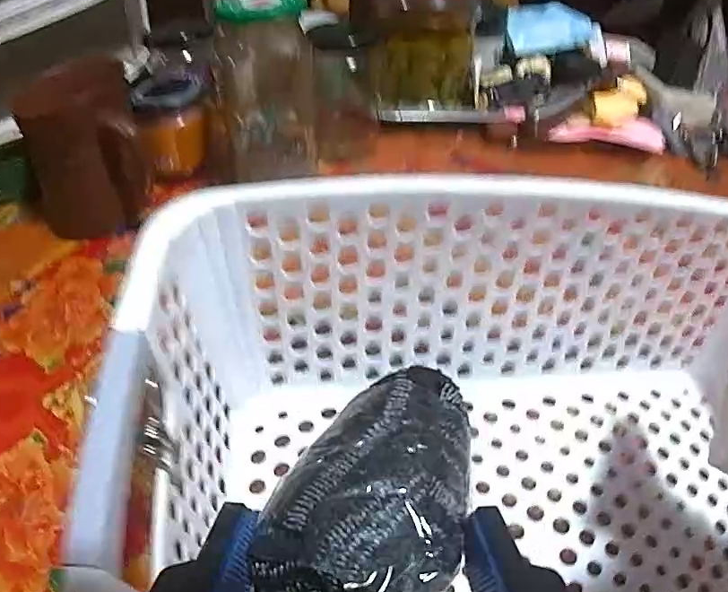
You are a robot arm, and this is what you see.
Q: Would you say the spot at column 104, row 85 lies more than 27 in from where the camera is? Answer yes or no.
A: No.
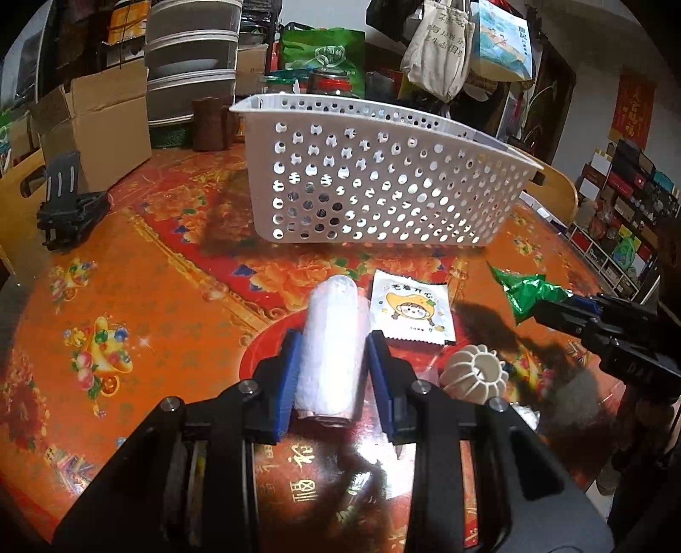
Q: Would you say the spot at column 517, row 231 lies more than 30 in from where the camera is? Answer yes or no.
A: No.
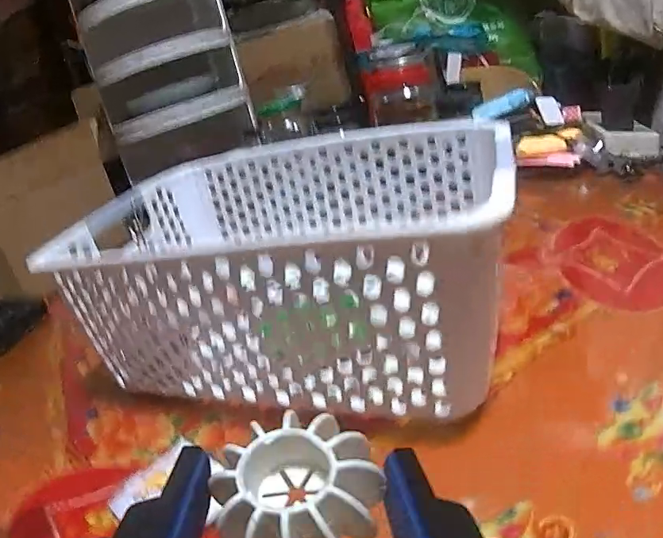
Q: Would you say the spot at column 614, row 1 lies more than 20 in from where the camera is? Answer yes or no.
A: Yes.
